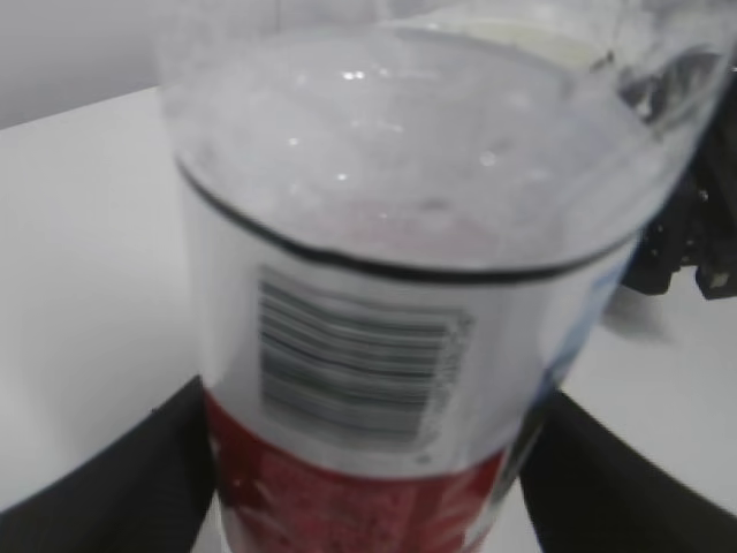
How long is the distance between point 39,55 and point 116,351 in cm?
22.3

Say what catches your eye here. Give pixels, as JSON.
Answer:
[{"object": "bottle", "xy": [380, 288]}]

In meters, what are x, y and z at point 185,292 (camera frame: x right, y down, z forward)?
(-0.070, 0.013, 0.219)

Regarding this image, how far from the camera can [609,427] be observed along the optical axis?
187 mm

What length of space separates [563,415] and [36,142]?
297mm

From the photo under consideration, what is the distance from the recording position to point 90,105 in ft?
1.099

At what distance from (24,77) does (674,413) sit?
0.362 m

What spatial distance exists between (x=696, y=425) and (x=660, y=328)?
46mm

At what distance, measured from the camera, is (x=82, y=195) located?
0.863ft

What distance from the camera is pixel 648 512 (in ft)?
0.247

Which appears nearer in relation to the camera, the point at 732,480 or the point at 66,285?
the point at 732,480

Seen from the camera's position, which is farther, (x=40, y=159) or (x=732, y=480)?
(x=40, y=159)

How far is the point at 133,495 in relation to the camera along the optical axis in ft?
0.254

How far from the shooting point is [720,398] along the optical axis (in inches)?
7.91

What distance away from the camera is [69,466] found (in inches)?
6.29

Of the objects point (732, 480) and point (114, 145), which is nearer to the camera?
point (732, 480)

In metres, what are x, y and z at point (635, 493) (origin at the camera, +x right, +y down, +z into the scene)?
(0.037, 0.033, 0.080)

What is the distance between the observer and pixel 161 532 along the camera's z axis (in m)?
0.089
